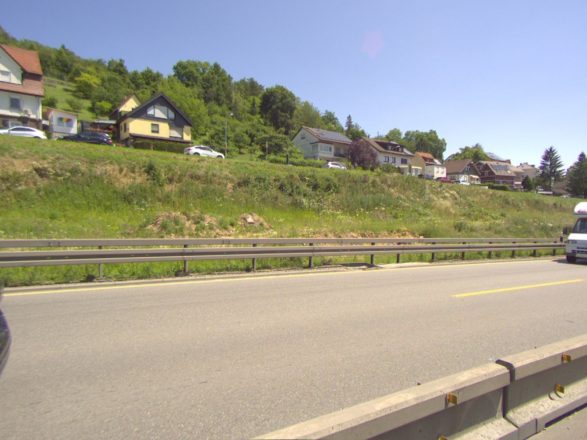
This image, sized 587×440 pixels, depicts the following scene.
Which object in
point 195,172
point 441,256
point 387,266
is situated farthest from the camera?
point 195,172

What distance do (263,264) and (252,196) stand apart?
1917 centimetres

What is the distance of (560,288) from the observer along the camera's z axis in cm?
849

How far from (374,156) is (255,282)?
6904 centimetres

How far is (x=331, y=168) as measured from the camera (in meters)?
45.9

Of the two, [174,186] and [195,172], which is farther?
[195,172]

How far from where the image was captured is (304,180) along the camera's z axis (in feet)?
122

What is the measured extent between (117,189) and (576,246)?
26326 mm

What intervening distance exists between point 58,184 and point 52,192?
87cm

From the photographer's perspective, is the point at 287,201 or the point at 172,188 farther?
the point at 287,201

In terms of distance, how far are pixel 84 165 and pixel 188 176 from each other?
298 inches

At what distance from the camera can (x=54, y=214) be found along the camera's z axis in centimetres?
2039

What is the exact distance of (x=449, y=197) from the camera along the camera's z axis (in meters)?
49.4

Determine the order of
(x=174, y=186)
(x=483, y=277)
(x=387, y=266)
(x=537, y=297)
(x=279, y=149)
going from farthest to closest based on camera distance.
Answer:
(x=279, y=149)
(x=174, y=186)
(x=387, y=266)
(x=483, y=277)
(x=537, y=297)

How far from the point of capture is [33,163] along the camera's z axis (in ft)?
77.3

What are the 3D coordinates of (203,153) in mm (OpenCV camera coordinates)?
(-10143, -7153, 40431)

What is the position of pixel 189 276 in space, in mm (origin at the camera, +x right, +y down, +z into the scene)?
(-2491, 1299, 8582)

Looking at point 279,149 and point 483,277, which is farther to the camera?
point 279,149

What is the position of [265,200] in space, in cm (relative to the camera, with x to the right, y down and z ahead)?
(-236, -156, 3023)

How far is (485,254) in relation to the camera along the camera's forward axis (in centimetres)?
1666

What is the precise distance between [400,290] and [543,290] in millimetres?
3364

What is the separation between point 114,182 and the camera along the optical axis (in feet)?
86.0

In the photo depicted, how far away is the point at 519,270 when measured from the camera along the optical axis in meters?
11.8
